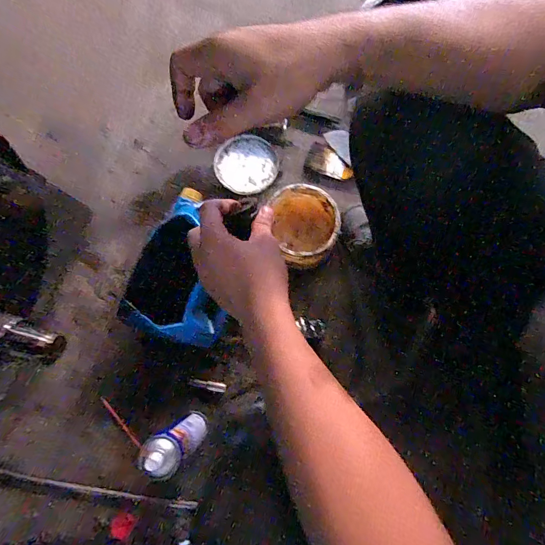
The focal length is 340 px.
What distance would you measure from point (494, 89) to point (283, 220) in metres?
0.513

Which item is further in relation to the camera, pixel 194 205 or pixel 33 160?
pixel 33 160

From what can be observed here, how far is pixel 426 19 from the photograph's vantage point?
248 millimetres

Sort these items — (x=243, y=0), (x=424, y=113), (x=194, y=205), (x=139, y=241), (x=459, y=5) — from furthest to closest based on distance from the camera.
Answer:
(x=243, y=0), (x=139, y=241), (x=194, y=205), (x=424, y=113), (x=459, y=5)

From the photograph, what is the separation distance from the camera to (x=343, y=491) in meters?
0.236

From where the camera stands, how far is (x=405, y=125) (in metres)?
0.346

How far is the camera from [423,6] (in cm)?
24.2

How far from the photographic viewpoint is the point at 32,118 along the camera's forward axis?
87.8 cm

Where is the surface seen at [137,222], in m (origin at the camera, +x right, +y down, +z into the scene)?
(-0.312, -0.122, 0.832)

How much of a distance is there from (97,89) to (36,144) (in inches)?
8.07

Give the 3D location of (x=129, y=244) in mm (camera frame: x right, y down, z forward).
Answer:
(-329, -71, 834)

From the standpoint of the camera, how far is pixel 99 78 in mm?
905

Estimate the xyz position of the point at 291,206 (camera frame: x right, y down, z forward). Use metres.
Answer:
(0.047, -0.152, 0.763)

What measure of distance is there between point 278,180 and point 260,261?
0.557 meters

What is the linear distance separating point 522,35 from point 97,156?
91.0 centimetres

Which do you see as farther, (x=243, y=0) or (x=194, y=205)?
(x=243, y=0)

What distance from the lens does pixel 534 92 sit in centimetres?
27.3

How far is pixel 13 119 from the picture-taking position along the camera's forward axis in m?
0.859

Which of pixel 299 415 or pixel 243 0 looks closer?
pixel 299 415

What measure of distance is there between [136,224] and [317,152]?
46.4 cm

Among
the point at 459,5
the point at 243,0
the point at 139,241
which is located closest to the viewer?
the point at 459,5

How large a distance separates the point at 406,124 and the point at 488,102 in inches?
3.06

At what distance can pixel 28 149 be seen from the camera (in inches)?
34.82
